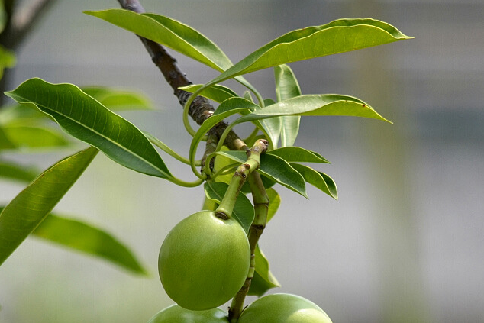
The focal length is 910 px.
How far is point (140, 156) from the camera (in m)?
0.590
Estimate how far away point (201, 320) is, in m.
0.593
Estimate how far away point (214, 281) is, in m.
0.529
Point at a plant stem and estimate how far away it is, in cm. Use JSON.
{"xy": [252, 239], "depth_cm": 58.2}
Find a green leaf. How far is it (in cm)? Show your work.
Location: (315, 45)
Endpoints: (205, 85), (393, 27)
Span in the image = √((393 - 205)² + (85 - 27)²) = 197 px
Physical span ≈ 12.2 cm
Distance = focal length · physical span / span in the image = 910 · 12.2 / 197 = 56.4 cm
